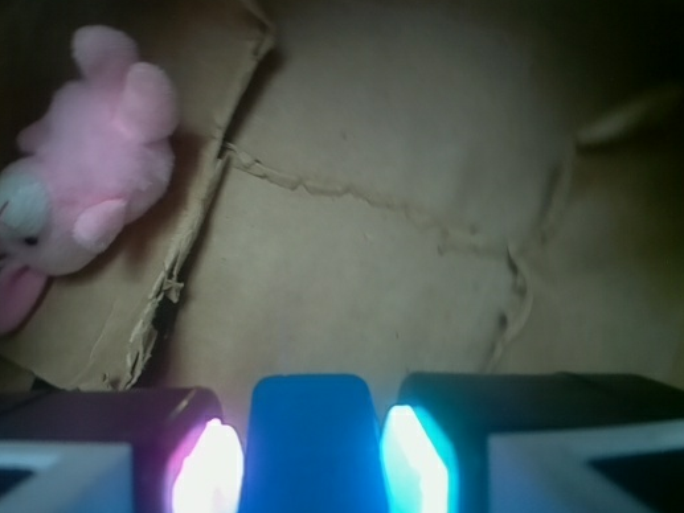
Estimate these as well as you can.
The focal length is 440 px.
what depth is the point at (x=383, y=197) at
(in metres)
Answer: 0.148
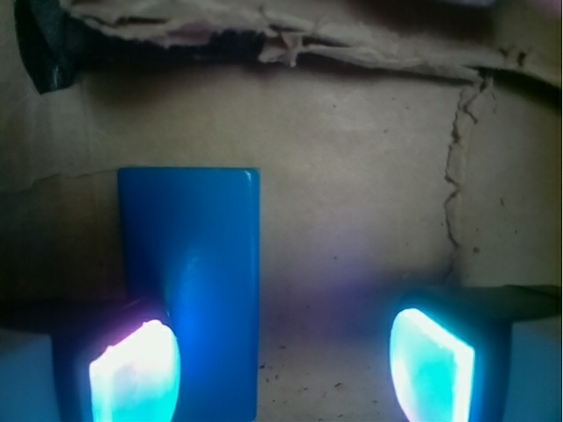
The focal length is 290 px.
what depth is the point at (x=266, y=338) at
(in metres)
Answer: 0.091
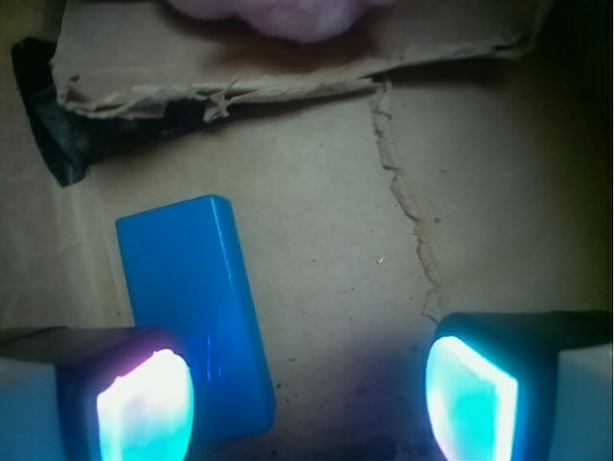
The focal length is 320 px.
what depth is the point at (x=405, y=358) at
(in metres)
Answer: 0.091
